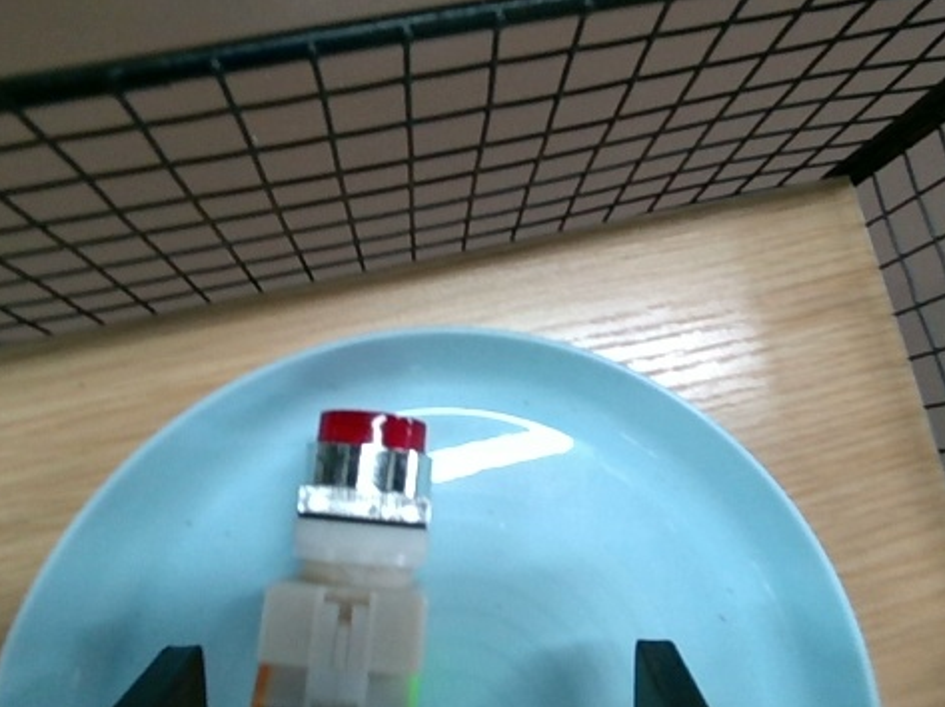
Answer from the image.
> left or right: which way must the plate at x=606, y=522 be moved to line up with the gripper?
left
> Does the straight-line distance between the gripper's fingertips and the red button at x=356, y=428 exceed 2.3 cm? (yes/no)
Yes
> What's the vertical direction in the image for the gripper to retreat from the plate at x=606, y=522?
down
